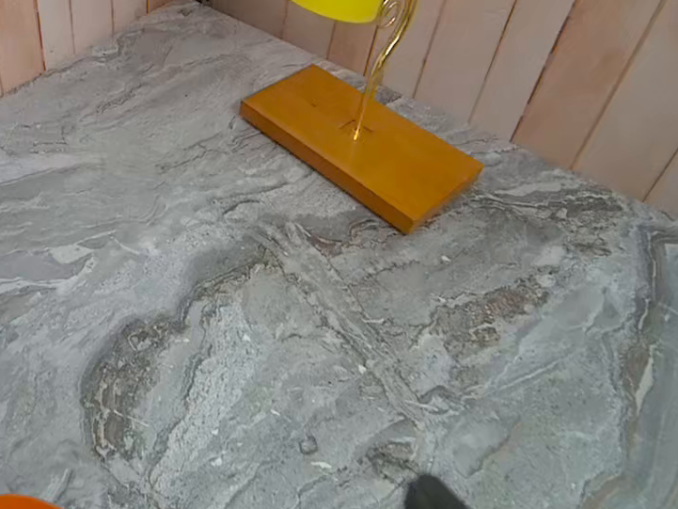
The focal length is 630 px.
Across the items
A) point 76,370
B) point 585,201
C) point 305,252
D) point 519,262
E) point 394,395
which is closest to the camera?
point 76,370

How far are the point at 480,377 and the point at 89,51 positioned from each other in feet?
1.711

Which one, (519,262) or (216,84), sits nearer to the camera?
(519,262)

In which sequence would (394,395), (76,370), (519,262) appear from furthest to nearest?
(519,262) > (394,395) > (76,370)

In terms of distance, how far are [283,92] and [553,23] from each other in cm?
28.6

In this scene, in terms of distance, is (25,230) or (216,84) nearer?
(25,230)

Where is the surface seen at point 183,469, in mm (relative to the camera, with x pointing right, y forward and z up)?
(-103, 424, -131)

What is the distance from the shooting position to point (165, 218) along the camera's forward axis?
55.5 cm

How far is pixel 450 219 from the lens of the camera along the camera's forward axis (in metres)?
0.643

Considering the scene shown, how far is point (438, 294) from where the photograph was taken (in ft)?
1.890

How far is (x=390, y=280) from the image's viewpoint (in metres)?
0.573

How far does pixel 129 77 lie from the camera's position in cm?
67.9

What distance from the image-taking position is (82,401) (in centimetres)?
43.1

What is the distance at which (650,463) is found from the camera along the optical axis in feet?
1.727

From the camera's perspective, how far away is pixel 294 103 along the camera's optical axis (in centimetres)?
68.0

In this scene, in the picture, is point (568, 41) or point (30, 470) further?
point (568, 41)

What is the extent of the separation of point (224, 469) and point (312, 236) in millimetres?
218

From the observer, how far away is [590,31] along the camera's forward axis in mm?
723

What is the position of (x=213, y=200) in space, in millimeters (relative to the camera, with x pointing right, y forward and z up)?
(-116, 583, 45)

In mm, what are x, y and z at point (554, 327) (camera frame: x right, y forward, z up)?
(158, 585, -49)

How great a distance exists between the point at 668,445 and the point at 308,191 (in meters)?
0.307

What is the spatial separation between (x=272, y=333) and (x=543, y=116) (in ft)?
1.452

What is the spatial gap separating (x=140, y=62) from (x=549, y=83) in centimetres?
45.5
